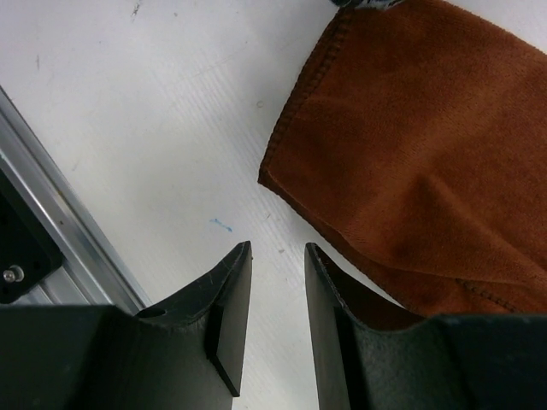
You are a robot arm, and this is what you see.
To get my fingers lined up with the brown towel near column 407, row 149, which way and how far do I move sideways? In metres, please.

0.070 m to the right.

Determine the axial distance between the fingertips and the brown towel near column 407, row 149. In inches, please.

2.3 in.

